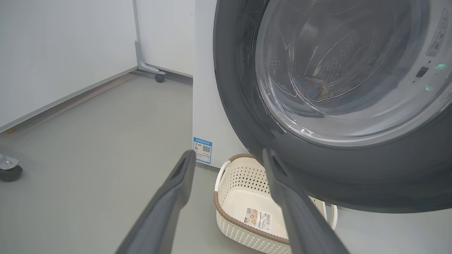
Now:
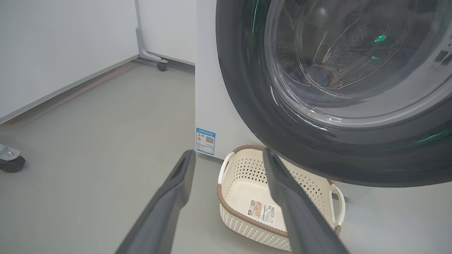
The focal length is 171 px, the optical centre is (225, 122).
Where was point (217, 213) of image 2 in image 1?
[213, 221]
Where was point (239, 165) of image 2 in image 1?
[235, 173]
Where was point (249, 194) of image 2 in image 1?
[245, 202]
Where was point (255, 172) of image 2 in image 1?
[251, 180]
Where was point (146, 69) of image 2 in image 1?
[144, 80]
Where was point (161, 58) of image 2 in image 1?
[159, 70]
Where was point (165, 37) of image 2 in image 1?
[163, 50]
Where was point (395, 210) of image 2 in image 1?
[389, 216]
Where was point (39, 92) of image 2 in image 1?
[38, 102]
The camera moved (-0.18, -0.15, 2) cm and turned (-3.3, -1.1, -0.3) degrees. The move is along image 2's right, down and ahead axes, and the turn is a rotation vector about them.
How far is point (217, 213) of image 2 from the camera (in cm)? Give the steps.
In image 1: (213, 221)
Lens distortion: small
Corrected for the turn = (213, 221) rotated by (3.3, 1.1, 0.3) degrees = (216, 208)
Disparity in y = 208 − 213 = -5 px, too small to triangulate
Estimated depth ≈ 47.1 cm
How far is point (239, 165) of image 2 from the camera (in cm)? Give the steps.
In image 1: (235, 173)
Lens distortion: small
Corrected for the turn = (235, 173) rotated by (3.3, 1.1, 0.3) degrees = (238, 163)
Disparity in y = 163 − 165 = -2 px, too small to triangulate
Estimated depth ≈ 50.9 cm
